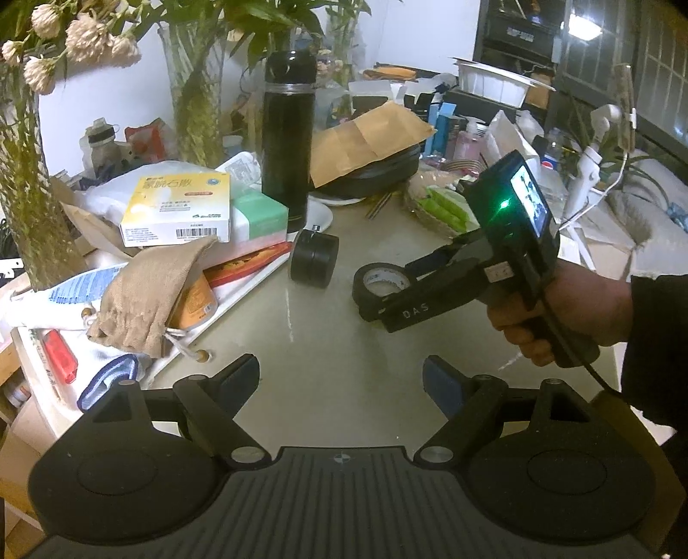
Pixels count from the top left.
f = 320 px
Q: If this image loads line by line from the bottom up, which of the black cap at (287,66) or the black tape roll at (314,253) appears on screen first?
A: the black tape roll
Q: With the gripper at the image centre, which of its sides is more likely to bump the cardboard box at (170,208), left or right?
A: left
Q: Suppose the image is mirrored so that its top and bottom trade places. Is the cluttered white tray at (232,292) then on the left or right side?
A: left
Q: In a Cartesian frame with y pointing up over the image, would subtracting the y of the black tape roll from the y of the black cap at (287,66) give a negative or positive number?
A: positive
